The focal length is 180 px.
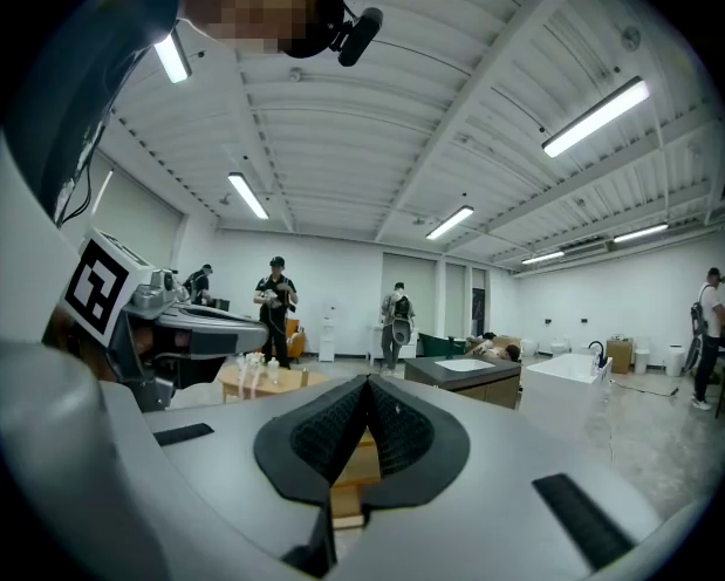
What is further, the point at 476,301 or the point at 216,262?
the point at 476,301

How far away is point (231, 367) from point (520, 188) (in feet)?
13.319

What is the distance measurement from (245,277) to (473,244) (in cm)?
548.0

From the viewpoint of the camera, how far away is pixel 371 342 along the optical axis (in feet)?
11.555

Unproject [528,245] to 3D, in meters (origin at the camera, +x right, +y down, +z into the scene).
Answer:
(4.006, -1.108, 3.246)

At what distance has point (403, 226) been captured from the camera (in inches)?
141.18

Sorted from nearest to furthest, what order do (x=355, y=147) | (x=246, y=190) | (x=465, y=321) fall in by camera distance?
1. (x=355, y=147)
2. (x=246, y=190)
3. (x=465, y=321)

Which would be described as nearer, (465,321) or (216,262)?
(216,262)

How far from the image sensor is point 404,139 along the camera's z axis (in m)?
1.531

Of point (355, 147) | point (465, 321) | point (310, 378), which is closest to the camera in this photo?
point (310, 378)

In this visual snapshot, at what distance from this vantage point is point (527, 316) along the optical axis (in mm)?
4143

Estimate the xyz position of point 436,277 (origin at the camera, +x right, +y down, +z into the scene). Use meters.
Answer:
(1.955, -0.361, 4.484)

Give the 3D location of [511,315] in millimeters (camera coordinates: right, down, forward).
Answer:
(4646, 784, 4525)

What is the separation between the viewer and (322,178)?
228.8cm

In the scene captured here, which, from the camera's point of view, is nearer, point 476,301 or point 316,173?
point 316,173

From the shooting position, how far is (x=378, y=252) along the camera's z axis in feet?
13.703

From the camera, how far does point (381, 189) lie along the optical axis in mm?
2455

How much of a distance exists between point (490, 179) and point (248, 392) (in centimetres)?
346.5

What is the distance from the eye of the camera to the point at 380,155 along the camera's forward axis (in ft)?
5.898

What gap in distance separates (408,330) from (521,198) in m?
2.779

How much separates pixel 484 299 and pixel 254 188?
620.1 cm

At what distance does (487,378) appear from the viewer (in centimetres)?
90.7

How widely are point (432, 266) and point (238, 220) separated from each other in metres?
5.004
